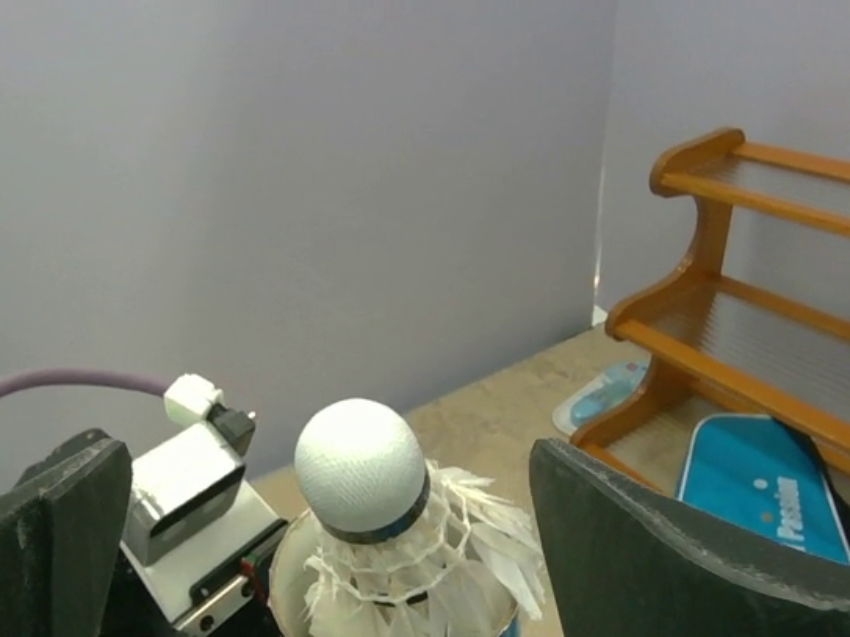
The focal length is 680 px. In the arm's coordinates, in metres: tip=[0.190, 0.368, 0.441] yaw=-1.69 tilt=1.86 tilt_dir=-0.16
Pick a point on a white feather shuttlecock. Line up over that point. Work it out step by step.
White feather shuttlecock: pixel (428, 562)
Going straight down, the gripper lands at: (329, 451)
Error right in the image: about 0.018 m
Error up in the image: about -0.009 m
Image right, in the arm's axes = (cos(yaw), sin(yaw)) = (cos(-1.69), sin(-1.69)) = (-0.119, -0.993)
Image up, in the arm's axes = (-sin(yaw), cos(yaw)) = (0.993, -0.119)
Move = error right * image right + error up * image up = 0.018 * (-0.119, -0.993) + (-0.009) * (0.993, -0.119) = (-0.011, -0.017) m
Target = tip + move = (0.190, 0.368) + (-0.011, -0.017) = (0.179, 0.351) m
Length of the move = sqrt((-0.011)^2 + (-0.017)^2) = 0.02025 m
Already lined up (within 0.02 m)? 0.02025 >= 0.02, so no
